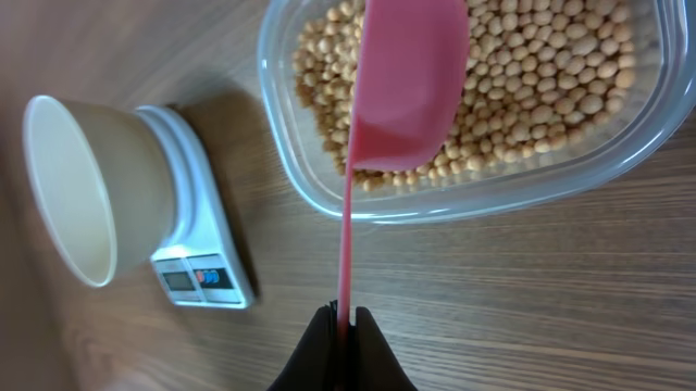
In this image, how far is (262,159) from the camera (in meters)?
0.300

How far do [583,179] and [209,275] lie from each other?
0.337 metres

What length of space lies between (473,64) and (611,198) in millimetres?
92

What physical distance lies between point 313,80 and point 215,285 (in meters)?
0.260

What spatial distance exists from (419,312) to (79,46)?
52.6 centimetres

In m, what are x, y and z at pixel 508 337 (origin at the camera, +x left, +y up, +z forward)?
(-0.099, -0.086, 0.211)

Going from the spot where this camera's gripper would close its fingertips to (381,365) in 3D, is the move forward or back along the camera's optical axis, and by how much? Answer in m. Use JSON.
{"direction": "back", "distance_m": 0.032}

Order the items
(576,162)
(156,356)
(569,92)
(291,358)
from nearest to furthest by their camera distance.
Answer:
(291,358)
(576,162)
(569,92)
(156,356)

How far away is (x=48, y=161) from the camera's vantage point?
343 mm

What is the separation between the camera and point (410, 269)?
0.240 meters

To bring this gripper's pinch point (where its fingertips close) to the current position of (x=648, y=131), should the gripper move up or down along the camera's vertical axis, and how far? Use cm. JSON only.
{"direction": "up", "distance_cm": 5.3}

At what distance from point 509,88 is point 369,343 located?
0.128 m

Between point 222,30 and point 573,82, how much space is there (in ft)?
0.874

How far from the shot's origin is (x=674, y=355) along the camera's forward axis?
0.546 feet

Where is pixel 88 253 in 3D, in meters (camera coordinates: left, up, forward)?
(0.256, -0.059, 0.349)

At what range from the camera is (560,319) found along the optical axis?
7.54 inches

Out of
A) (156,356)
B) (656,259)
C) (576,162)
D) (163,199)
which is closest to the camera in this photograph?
(576,162)

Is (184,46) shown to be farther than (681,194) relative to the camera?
Yes

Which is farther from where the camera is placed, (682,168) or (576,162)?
(682,168)

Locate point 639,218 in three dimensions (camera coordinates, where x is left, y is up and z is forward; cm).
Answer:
(-13.7, -1.1, 16.2)

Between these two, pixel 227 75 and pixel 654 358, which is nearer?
pixel 654 358

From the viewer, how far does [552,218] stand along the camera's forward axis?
18.3 cm

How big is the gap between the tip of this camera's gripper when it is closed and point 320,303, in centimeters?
21.4

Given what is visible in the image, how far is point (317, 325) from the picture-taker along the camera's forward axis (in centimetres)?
7.9

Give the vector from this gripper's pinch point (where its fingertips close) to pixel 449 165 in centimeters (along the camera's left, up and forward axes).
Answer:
(-4.7, 4.8, 6.2)

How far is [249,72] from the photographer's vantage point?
28.7 centimetres

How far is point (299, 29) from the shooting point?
0.170 m
